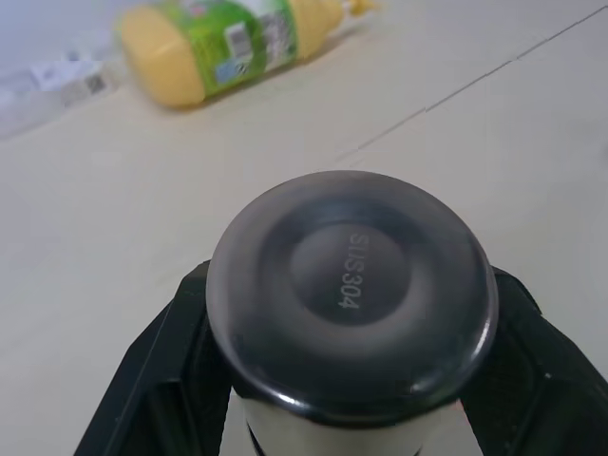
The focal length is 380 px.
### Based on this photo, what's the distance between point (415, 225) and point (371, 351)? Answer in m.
~0.024 m.

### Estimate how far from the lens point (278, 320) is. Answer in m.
~0.059 m.

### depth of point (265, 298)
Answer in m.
~0.061 m.

